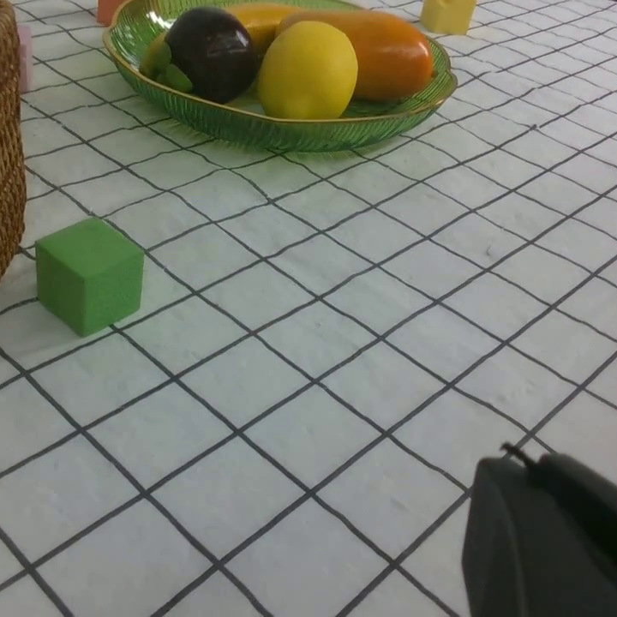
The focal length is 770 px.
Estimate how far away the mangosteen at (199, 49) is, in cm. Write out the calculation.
Actual span: about 6.7 cm
Edge pixels: (164, 33), (255, 75)
Span in pixels = sqrt((255 - 164)^2 + (75 - 33)^2) = 100 px
Distance from the camera = focal length * actual span / span in pixels = 770 * 6.7 / 100 = 51.6 cm
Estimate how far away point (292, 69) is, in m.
0.497
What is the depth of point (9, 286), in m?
0.376
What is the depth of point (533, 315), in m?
0.408
